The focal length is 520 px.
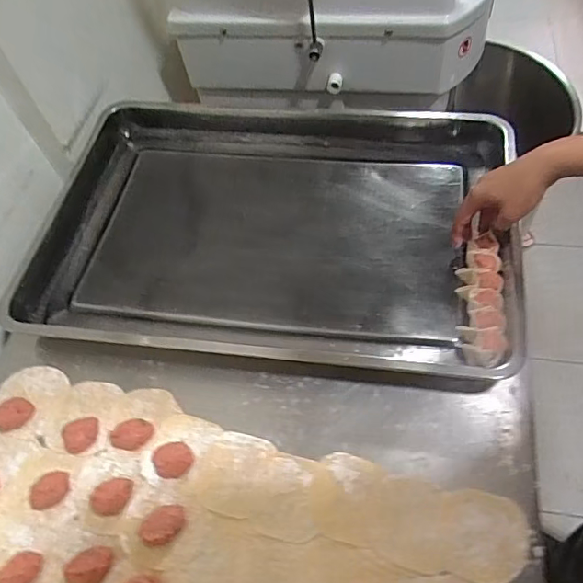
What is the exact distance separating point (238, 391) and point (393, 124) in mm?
420

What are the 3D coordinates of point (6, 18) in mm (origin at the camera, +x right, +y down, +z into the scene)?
(-401, -386, 762)

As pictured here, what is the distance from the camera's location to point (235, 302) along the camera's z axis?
619 mm

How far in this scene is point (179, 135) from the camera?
791mm

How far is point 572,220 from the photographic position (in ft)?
4.838

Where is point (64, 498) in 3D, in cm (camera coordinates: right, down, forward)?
(-22.4, 20.6, 52.2)

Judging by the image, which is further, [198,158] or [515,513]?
[198,158]

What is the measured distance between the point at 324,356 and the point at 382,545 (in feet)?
0.602

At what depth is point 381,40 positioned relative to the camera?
0.781 meters

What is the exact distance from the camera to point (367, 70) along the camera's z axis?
830mm

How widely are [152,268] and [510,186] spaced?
43.2 centimetres

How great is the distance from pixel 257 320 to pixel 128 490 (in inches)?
8.73

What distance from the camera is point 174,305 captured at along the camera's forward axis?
631mm

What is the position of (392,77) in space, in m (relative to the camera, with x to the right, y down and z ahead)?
(0.164, -0.346, 0.836)

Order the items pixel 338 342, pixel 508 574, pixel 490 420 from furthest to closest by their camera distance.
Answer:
pixel 338 342
pixel 490 420
pixel 508 574

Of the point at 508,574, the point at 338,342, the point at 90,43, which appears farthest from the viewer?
the point at 90,43

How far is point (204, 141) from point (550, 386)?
103.4 cm

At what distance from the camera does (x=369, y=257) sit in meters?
0.642

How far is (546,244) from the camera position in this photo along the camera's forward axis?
1488mm

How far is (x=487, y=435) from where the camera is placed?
0.504 m

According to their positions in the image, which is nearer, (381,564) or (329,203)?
(381,564)

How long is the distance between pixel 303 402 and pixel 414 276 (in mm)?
202
